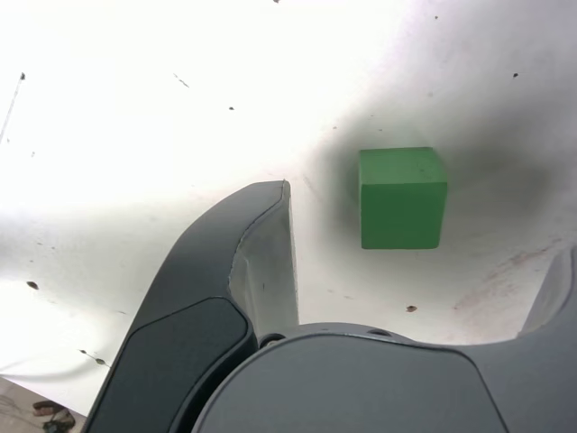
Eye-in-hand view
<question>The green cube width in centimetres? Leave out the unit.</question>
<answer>4.1</answer>
